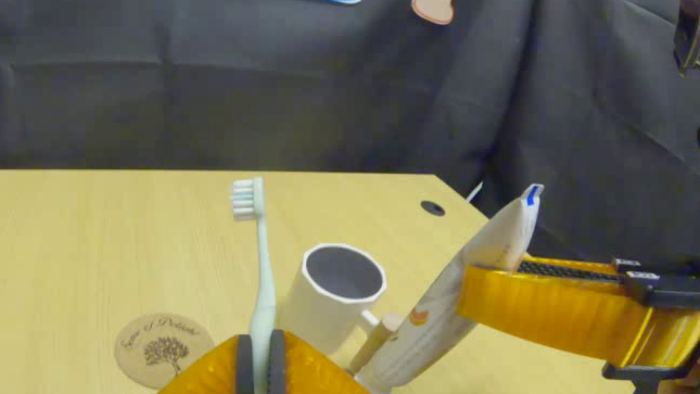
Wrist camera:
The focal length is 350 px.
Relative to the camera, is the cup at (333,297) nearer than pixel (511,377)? yep
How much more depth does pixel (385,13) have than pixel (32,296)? by 44 cm
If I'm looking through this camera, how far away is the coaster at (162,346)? I'd say 28 cm.
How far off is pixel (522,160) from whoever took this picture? Depth: 82 cm.
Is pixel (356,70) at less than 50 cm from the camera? nope
